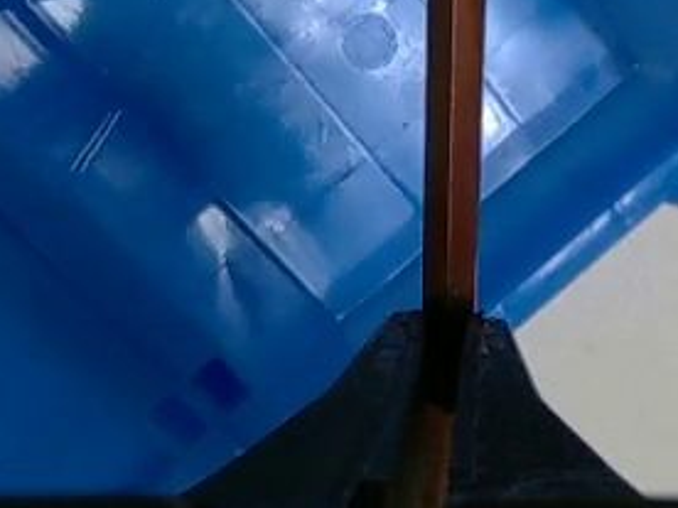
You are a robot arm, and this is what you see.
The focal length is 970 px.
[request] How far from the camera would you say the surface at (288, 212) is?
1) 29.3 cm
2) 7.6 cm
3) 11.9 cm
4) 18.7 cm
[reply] 1
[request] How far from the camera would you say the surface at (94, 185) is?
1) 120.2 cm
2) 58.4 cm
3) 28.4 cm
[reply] 3
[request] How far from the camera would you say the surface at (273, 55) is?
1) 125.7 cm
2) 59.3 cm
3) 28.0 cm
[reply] 3
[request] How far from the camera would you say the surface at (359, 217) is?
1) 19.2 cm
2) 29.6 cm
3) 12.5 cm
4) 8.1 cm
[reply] 2
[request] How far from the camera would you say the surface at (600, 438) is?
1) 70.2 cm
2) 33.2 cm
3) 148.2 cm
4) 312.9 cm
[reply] 2
